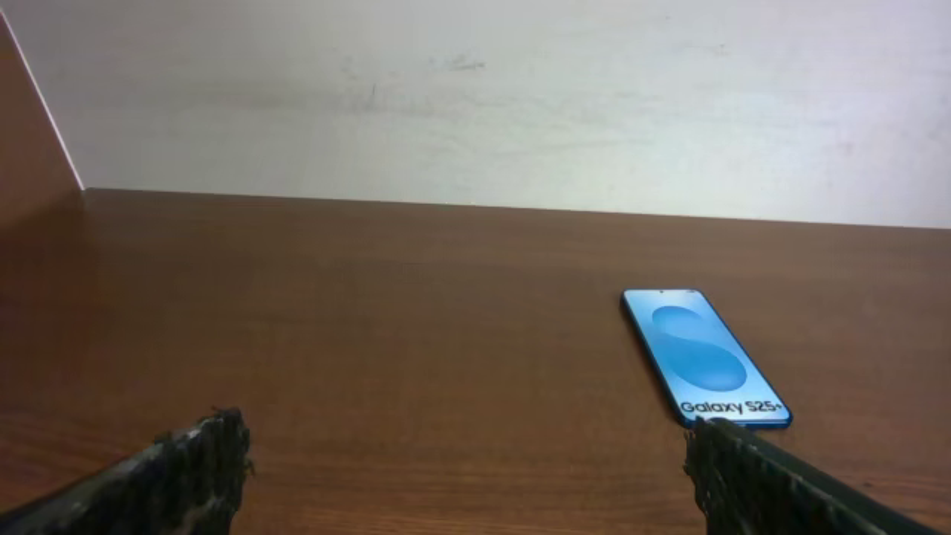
lateral correction for the phone at 718,387 - Right
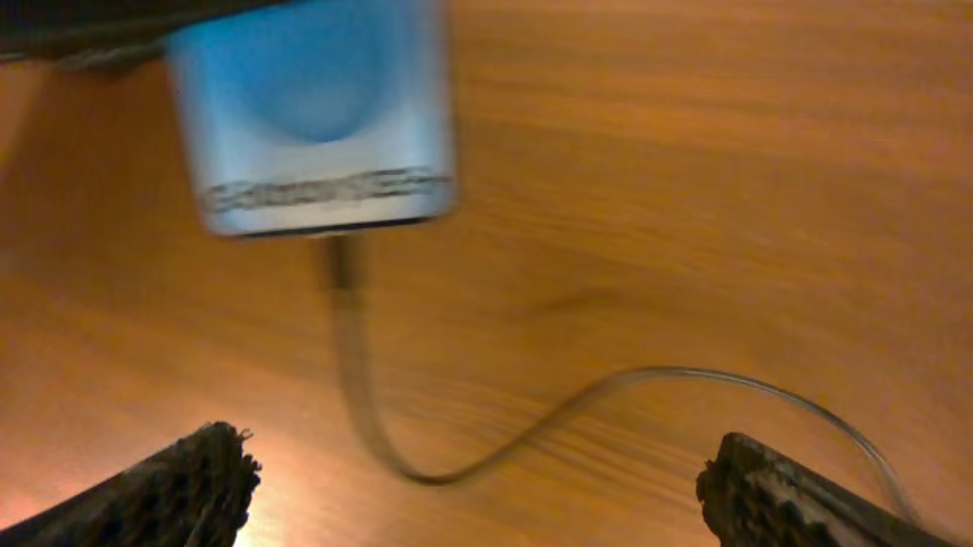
lateral correction for the phone at 312,81 - Left
